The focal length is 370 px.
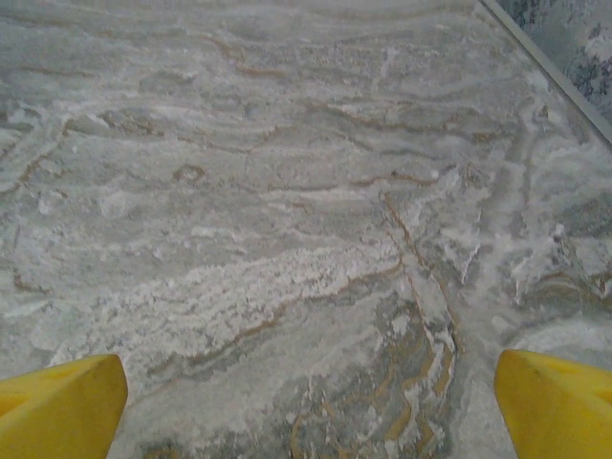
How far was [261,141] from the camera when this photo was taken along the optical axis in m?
0.201

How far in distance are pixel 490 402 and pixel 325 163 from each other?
128 mm

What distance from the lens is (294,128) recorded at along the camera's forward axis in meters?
0.208

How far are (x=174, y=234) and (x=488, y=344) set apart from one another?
0.451ft

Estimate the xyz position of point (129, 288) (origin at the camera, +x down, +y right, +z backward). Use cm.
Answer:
(2.4, -7.1, -14.9)

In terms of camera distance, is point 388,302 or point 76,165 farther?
point 76,165

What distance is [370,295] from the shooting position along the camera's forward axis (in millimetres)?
153

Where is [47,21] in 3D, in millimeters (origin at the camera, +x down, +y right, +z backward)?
(-139, -175, -248)

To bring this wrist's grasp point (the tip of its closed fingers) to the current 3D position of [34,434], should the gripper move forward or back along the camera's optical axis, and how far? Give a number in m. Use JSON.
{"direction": "back", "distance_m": 0.028}

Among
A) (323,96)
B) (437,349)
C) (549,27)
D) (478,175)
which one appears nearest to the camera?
(437,349)

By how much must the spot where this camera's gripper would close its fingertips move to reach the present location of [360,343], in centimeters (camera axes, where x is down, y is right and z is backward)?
(0.8, 1.9, -4.8)

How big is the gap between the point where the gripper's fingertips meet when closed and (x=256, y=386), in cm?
4.7

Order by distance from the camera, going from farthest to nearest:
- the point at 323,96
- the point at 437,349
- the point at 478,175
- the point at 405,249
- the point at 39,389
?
the point at 323,96
the point at 478,175
the point at 405,249
the point at 437,349
the point at 39,389

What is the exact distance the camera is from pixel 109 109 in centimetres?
20.8

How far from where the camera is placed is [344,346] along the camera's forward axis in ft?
0.463

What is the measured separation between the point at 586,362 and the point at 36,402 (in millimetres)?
175

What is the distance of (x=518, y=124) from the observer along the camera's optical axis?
222 millimetres

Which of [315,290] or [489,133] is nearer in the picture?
[315,290]

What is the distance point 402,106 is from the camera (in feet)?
0.738

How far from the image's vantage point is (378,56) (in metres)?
0.254

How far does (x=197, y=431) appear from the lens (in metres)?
0.122

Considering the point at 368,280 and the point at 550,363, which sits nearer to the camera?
the point at 550,363

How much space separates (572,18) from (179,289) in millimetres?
397

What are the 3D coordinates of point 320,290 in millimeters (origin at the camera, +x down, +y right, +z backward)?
(25, 5, -154)

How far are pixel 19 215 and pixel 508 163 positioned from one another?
24.3cm

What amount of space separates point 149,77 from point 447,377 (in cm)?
22.6

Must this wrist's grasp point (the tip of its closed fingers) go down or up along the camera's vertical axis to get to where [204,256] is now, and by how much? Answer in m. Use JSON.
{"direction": "up", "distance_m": 0.024}
